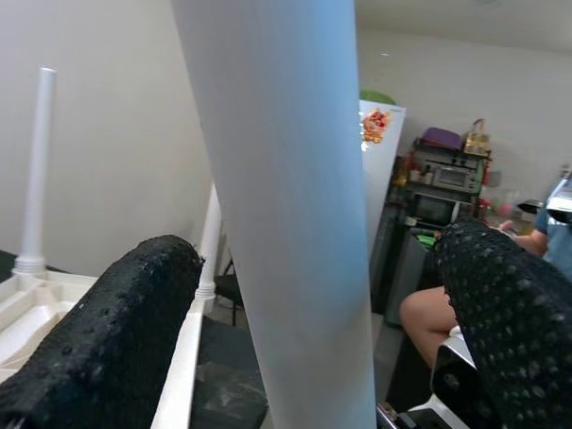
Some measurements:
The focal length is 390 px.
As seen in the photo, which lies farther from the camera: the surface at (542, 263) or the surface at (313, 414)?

surface at (313, 414)

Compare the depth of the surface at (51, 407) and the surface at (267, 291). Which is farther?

surface at (267, 291)

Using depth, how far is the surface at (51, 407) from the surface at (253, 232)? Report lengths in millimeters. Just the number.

49

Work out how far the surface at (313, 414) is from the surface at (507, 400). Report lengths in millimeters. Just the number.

55

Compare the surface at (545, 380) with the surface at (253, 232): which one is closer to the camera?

surface at (545, 380)

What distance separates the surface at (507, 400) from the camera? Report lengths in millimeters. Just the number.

72

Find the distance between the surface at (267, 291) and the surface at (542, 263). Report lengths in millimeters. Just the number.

60

